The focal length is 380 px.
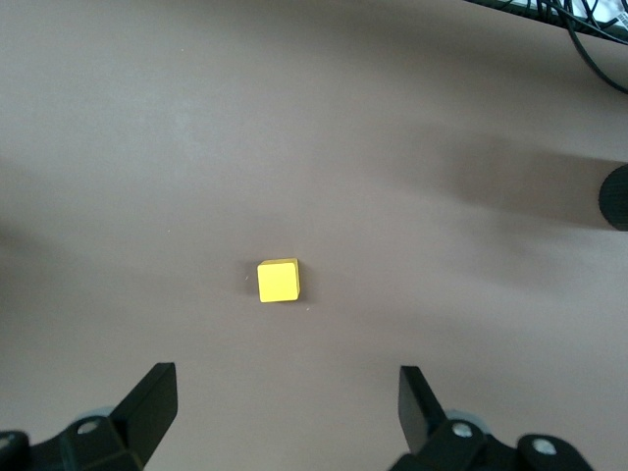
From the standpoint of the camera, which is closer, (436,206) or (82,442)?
(82,442)

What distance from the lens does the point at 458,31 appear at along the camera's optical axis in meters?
0.51

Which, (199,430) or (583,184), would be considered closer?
(583,184)

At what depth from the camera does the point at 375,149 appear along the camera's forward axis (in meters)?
0.53

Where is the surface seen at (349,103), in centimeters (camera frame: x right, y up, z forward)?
(4.6, 18.5, 52.5)

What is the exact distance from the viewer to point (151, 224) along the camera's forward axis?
0.55 meters

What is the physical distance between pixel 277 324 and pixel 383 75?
0.38 meters

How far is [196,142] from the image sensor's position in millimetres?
535

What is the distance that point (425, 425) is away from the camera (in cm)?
11.3

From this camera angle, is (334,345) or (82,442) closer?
(82,442)

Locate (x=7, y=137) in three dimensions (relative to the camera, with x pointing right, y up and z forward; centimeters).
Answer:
(-44.5, 14.3, 54.2)

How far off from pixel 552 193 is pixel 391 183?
0.744ft

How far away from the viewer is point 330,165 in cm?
53.2

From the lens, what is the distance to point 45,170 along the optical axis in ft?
1.78

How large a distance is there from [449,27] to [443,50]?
0.103 ft

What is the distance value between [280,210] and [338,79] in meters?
0.20

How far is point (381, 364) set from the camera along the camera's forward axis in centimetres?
55.0
